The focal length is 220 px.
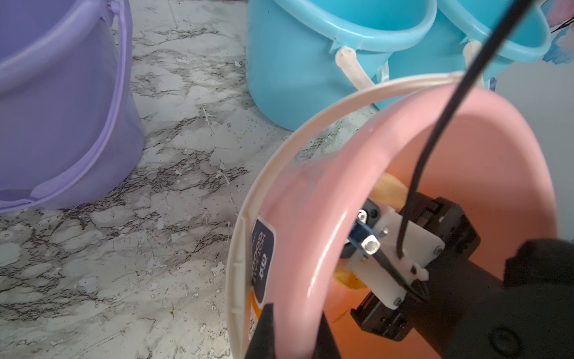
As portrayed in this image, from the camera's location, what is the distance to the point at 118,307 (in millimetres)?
221

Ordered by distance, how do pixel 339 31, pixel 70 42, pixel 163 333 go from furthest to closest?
pixel 163 333
pixel 339 31
pixel 70 42

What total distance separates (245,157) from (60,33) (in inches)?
8.42

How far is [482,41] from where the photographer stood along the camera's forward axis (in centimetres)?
26.0

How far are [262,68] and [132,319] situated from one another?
29.2 centimetres

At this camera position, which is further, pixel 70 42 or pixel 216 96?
pixel 216 96

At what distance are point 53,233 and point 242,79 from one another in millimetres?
303

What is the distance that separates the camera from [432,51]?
0.302m

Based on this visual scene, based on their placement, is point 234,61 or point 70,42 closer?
point 70,42

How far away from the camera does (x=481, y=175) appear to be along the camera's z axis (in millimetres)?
141

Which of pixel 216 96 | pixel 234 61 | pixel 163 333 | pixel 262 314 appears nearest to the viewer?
pixel 262 314

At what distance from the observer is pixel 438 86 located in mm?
87

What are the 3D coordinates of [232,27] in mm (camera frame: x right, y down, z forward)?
(-99, -256, 409)

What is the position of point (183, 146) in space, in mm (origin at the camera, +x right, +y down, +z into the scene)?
(-140, -41, 301)

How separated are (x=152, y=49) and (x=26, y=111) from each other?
0.896 ft

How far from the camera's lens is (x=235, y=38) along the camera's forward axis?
15.80 inches

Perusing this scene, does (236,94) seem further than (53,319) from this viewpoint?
Yes

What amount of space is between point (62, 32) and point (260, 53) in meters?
0.171

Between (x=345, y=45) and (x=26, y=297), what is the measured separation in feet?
1.198

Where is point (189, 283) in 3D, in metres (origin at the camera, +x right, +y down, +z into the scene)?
(-0.110, 0.110, 0.245)

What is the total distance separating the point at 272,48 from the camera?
0.769 feet

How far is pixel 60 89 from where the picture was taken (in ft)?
0.441

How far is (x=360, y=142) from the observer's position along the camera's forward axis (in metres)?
0.076
